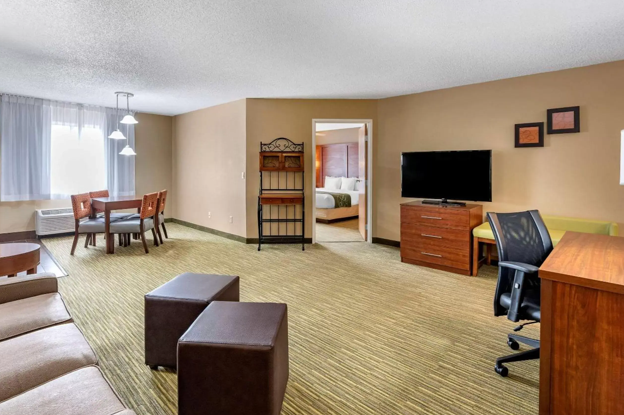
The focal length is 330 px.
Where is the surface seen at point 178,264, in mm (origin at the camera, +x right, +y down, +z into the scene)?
(-1741, 735, 4452)

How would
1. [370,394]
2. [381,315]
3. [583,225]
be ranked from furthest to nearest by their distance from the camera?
1. [583,225]
2. [381,315]
3. [370,394]

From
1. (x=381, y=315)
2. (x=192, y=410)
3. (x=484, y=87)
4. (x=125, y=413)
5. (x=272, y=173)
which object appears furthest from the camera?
(x=272, y=173)

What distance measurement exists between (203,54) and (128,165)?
4360 millimetres

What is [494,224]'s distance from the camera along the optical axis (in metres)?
2.19

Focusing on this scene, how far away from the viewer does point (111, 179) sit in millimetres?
6618

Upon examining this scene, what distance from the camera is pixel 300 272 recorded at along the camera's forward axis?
164 inches

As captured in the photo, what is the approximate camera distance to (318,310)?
3045 mm

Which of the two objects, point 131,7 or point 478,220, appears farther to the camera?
point 478,220

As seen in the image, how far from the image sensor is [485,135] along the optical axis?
4323mm

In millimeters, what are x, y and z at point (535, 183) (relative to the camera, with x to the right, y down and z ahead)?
(2733, -292, 3986)

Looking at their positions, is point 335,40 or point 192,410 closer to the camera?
point 192,410

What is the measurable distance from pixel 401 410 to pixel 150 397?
136 centimetres

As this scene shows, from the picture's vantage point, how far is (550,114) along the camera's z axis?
380 centimetres

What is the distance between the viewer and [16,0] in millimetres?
2323

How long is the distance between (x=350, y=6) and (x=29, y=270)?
10.7ft

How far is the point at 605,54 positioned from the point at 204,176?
6.20m

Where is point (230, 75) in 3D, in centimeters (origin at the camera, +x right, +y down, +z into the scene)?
(-101, -165, 412)

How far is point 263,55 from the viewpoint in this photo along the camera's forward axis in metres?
3.37

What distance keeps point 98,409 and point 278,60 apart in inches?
129

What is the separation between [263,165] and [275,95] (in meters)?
1.13

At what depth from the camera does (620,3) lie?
7.31 feet

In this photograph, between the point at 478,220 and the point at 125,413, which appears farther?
the point at 478,220
